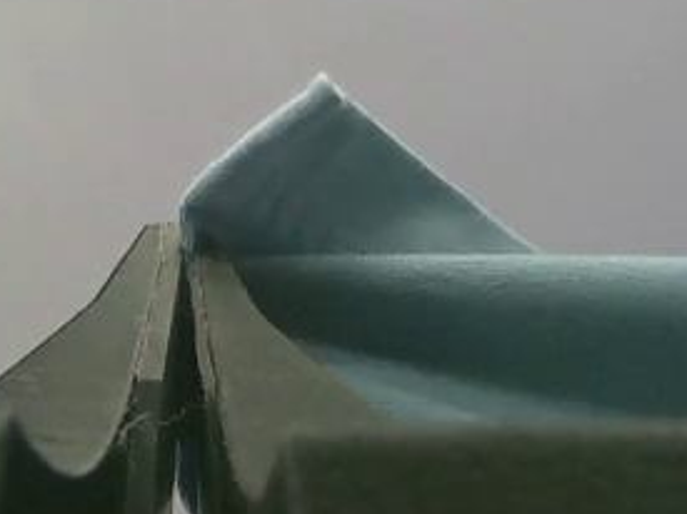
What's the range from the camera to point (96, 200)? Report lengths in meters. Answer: 0.841
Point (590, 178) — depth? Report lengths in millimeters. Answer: 829
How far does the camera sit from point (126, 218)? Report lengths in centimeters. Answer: 84.2
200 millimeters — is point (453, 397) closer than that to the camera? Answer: yes
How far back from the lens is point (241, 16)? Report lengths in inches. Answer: 32.3
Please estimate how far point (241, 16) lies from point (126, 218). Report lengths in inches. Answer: 7.9
